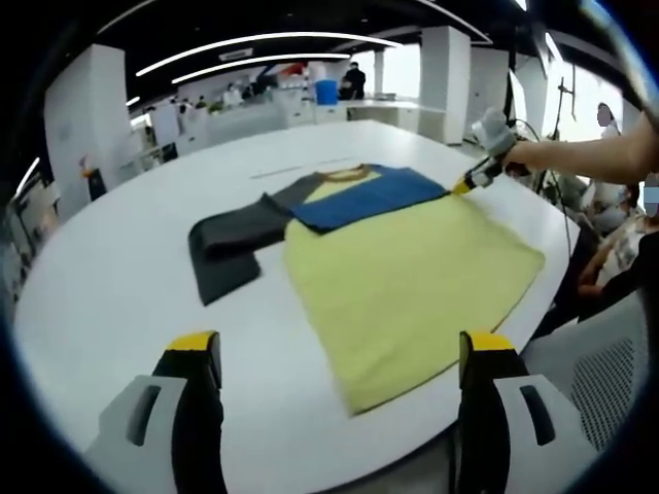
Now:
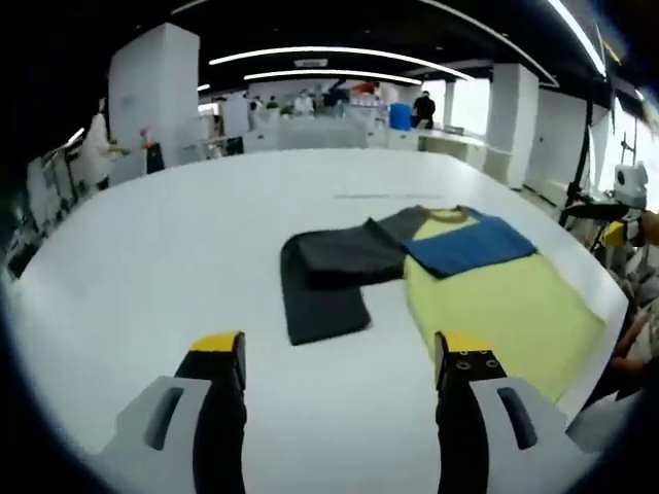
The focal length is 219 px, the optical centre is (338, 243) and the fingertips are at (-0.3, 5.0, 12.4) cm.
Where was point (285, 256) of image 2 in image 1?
[193, 240]
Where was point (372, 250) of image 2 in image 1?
[261, 220]
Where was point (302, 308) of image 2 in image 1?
[207, 277]
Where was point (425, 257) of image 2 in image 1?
[309, 217]
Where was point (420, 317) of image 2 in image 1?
[293, 270]
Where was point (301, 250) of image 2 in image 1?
[201, 233]
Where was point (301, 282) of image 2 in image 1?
[204, 257]
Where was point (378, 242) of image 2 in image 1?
[269, 212]
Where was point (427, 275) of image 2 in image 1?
[310, 232]
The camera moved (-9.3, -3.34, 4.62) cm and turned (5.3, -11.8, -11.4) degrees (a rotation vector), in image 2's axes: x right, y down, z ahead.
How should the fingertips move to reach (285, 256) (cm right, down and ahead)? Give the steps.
In image 1: (193, 240)
Lens distortion: too large to triangulate
Depth ≈ 31.2 cm
Right of the camera ≈ -7.7 cm
Down from the camera ≈ 1.9 cm
Offset = (right, down, depth) - fingertips = (-7.7, 1.9, 31.2) - (-0.3, 5.0, 12.4) = (-7.4, -3.1, 18.8) cm
Between the fingers? no
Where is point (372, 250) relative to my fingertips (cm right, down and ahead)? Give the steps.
In image 1: (261, 220)
Lens distortion: small
Without the rotation = (261, 220) rotated by (-5.3, 11.8, 11.4) degrees = (313, 231)
Shift in x = 313 - 372 = -59 px
Pixels from centre = 313 - 338 = -25 px
Depth = (focal length · move right - pixels from centre · move ahead) / shift = (219 · (-9.3) - (-25) · 4.62) / (-59) = (-2036.7 - (-115.5)) / (-59) = -1921.2 / (-59) = 32.6 cm
Right of the camera = (x - centre x) · depth / focal length = (372 - 338) · 32.6 / 219 = 5.1 cm
Down from the camera = (y - centre y) · depth / focal length = (250 - 243) · 32.6 / 219 = 1.0 cm
Offset = (right, down, depth) - fingertips = (5.1, 1.0, 32.6) - (-0.3, 5.0, 12.4) = (5.4, -4.0, 20.2) cm
Between the fingers? no
